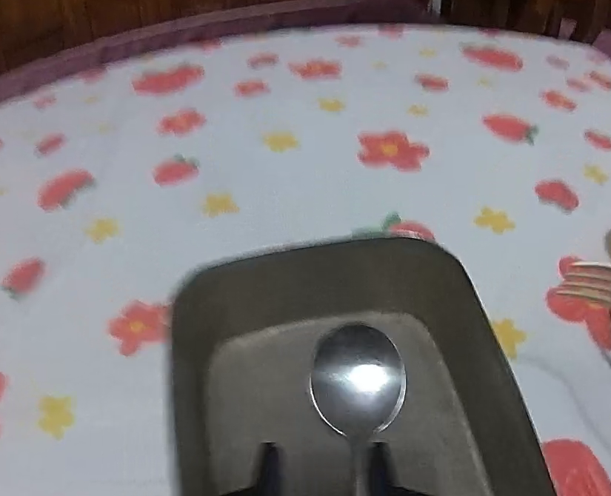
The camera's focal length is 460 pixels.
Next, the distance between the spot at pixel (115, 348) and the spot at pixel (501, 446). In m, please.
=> 0.196m.
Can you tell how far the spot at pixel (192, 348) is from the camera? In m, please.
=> 0.187m.
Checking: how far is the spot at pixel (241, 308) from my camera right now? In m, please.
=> 0.205m.
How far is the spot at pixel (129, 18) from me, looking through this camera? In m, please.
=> 1.022m.
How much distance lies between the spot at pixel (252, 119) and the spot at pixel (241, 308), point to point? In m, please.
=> 0.229m.
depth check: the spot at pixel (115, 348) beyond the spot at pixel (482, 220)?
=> No.
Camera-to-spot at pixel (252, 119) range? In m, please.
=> 0.385m.
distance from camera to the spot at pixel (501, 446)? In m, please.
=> 0.155m.
